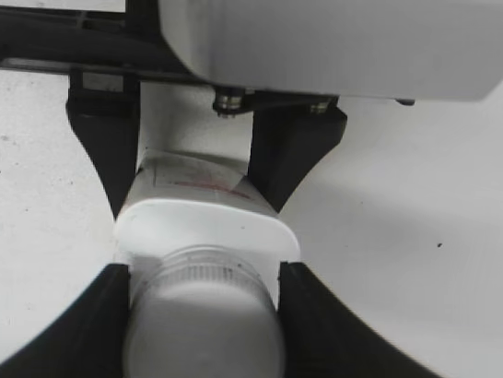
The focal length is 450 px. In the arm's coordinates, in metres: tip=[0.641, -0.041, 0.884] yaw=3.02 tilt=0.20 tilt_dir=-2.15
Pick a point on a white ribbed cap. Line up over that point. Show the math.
White ribbed cap: pixel (203, 354)
Spot straight below the gripper: (206, 299)
Offset right in the picture ≈ -0.003 m
Offset up in the picture ≈ -0.004 m
Picture right, in the arm's axes = (cos(yaw), sin(yaw)) = (cos(3.02), sin(3.02)) = (-0.993, 0.121)
Picture up, in the arm's axes = (-sin(yaw), cos(yaw)) = (-0.121, -0.993)
Move = offset right × picture right + offset up × picture up = -0.003 × (-0.993, 0.121) + (-0.004) × (-0.121, -0.993) = (0.003, 0.004) m
Goal = tip + move = (0.641, -0.041) + (0.003, 0.004) = (0.644, -0.037) m
Length of the move = √(0.003² + 0.004²) = 0.005 m
Already lined up (within 0.02 m)? 0.005 < 0.02, so yes
